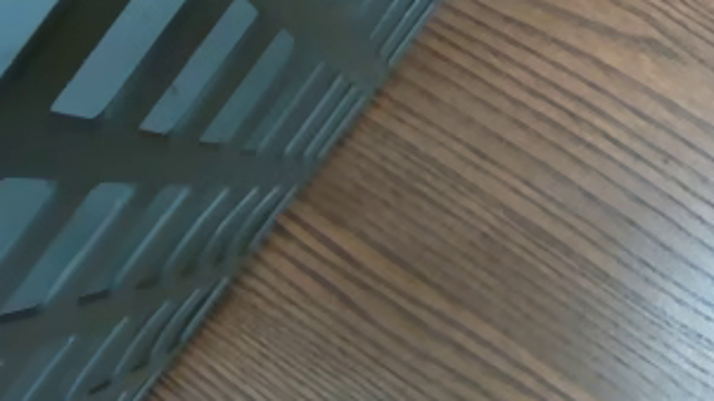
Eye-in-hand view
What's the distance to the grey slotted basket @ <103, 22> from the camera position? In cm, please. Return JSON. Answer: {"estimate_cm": 11.8}
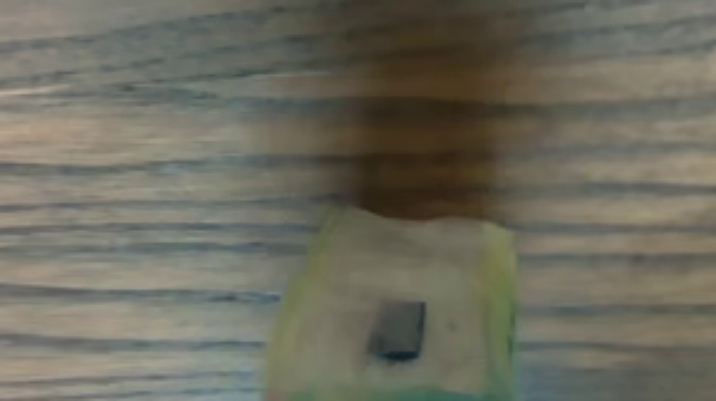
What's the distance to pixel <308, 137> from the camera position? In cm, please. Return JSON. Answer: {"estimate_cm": 13.4}
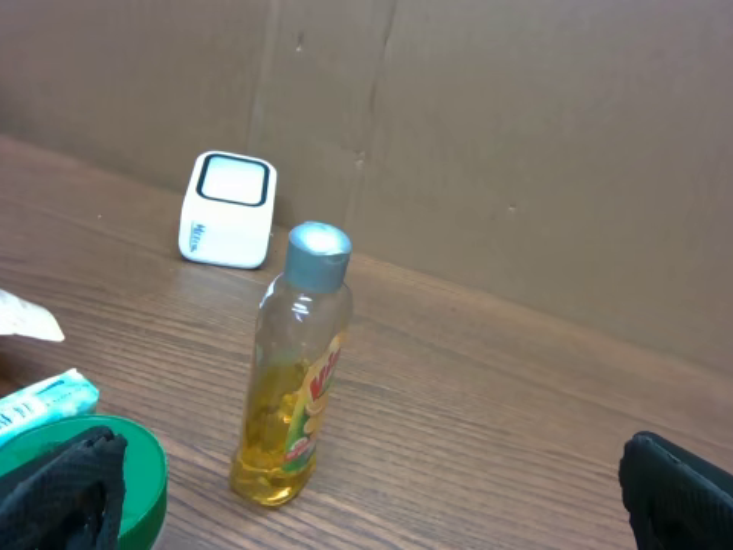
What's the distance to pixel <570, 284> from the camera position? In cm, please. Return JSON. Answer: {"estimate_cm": 60.2}
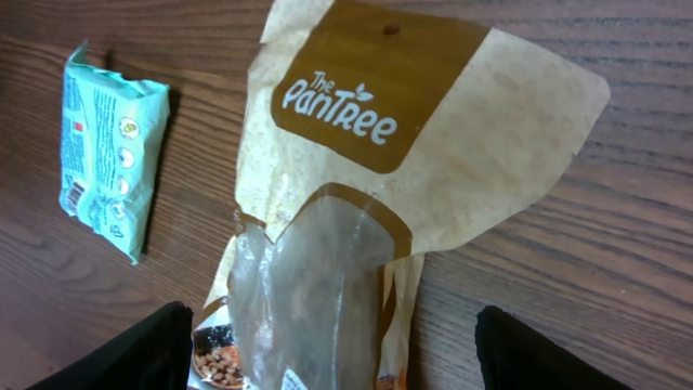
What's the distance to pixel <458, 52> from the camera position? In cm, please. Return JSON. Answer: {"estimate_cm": 12.1}
